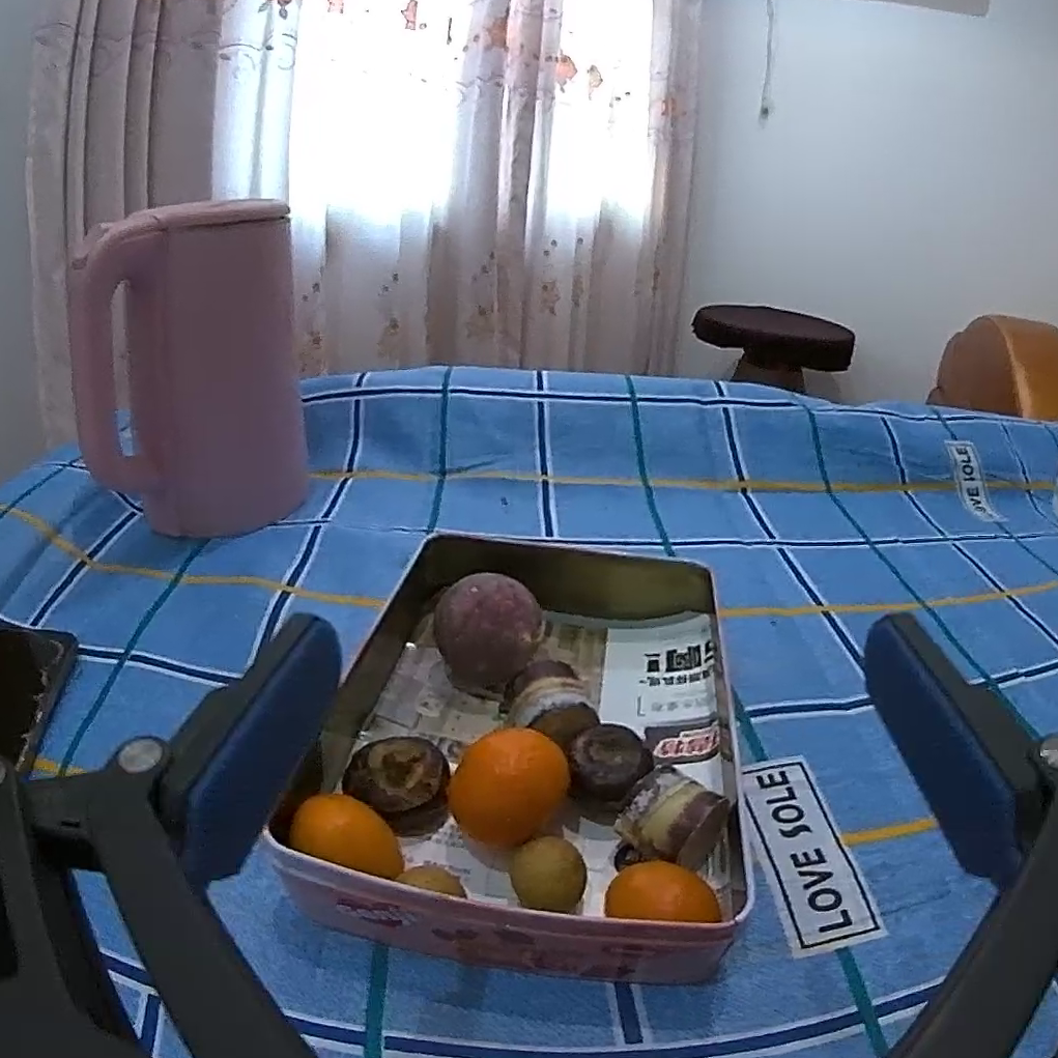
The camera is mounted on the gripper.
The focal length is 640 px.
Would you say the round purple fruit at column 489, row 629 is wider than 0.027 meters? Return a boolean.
True
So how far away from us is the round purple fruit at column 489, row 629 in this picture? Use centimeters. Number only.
26.6
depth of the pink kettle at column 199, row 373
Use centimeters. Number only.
33.7
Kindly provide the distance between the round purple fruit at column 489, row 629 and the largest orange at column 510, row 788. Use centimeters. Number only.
8.7
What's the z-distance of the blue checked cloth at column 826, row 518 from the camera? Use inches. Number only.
18.3
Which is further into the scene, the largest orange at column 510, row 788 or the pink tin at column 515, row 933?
largest orange
